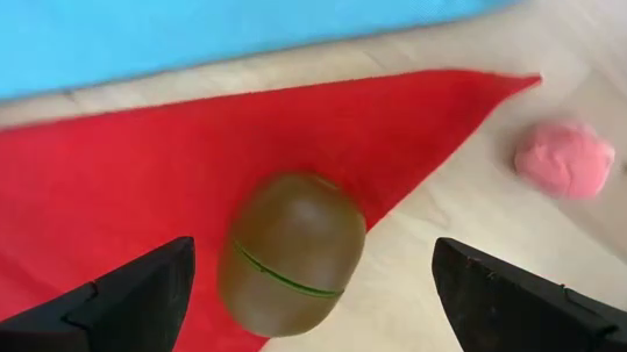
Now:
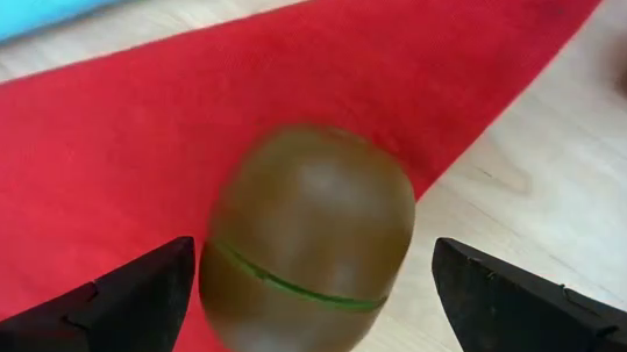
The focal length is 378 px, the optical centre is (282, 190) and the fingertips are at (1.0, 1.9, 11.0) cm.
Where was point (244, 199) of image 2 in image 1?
[254, 219]
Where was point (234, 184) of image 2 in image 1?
[247, 208]
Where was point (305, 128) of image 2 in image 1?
[298, 175]
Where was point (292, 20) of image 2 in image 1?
[294, 97]
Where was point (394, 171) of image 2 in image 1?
[354, 211]
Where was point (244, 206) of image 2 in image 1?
[255, 224]
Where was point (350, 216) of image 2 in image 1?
[324, 237]
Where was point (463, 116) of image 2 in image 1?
[406, 173]
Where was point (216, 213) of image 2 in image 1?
[233, 226]
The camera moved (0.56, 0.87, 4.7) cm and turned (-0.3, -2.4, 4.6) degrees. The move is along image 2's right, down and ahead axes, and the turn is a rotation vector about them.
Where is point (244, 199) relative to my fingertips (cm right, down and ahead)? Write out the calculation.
In image 1: (254, 219)
Lens distortion: small
Without the rotation = (254, 219) rotated by (0.3, 2.4, -4.6) degrees = (272, 218)
Parallax in x = 272 - 244 = 28 px
Pixels from centre = 272 - 282 = -10 px
Depth = (focal length * move right - pixels from centre * move ahead) / parallax = (378 * 0.56 - (-10) * 4.7) / 28 = (211.68 - (-47)) / 28 = 258.68 / 28 = 9.2 cm
Right of the camera = (x - centre x) * depth / focal length = (244 - 282) * 9.2 / 378 = -0.9 cm
Down from the camera = (y - centre y) * depth / focal length = (199 - 190) * 9.2 / 378 = 0.2 cm
Offset = (right, down, depth) - fingertips = (-0.9, 0.2, 9.2) - (1.0, 1.9, 11.0) = (-1.9, -1.7, -1.8) cm
Between the fingers? no
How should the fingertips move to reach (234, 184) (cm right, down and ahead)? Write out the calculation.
In image 1: (247, 208)
Lens distortion: small
Without the rotation = (247, 208) rotated by (0.3, 2.4, -4.6) degrees = (264, 208)
Parallax in x = 264 - 234 = 30 px
Pixels from centre = 264 - 282 = -18 px
Depth = (focal length * move right - pixels from centre * move ahead) / parallax = (378 * 0.56 - (-18) * 4.7) / 30 = (211.68 - (-84.6)) / 30 = 296.28 / 30 = 9.9 cm
Right of the camera = (x - centre x) * depth / focal length = (234 - 282) * 9.9 / 378 = -1.3 cm
Down from the camera = (y - centre y) * depth / focal length = (184 - 190) * 9.9 / 378 = -0.2 cm
Offset = (right, down, depth) - fingertips = (-1.3, -0.2, 9.9) - (1.0, 1.9, 11.0) = (-2.3, -2.1, -1.1) cm
Between the fingers? no
